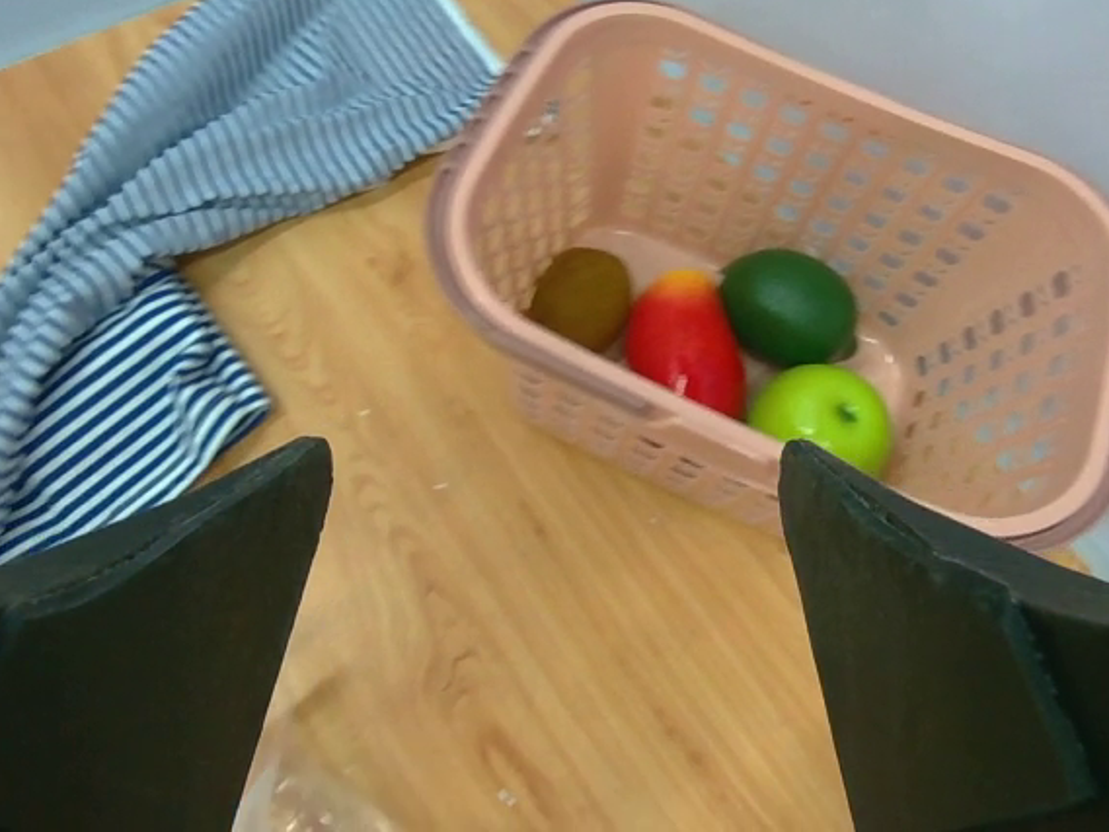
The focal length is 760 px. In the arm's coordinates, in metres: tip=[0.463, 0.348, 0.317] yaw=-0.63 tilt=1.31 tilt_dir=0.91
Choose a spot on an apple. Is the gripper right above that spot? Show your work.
Apple: pixel (827, 404)
Spot straight below the gripper: (510, 623)
Error right in the image ≈ 0.161 m
Error up in the image ≈ 0.105 m
Image right, in the arm's axes = (cos(yaw), sin(yaw)) = (cos(-0.63), sin(-0.63)) = (0.808, -0.589)
Image up, in the arm's axes = (-sin(yaw), cos(yaw)) = (0.589, 0.808)
Move = error right × image right + error up × image up = 0.161 × (0.808, -0.589) + 0.105 × (0.589, 0.808) = (0.192, -0.010) m
New position = tip + move = (0.463, 0.348) + (0.192, -0.010) = (0.655, 0.338) m
Distance to move = √(0.192² + (-0.010)²) = 0.192 m
Lined up (within 0.02 m)? 0.192 ≥ 0.02, so no
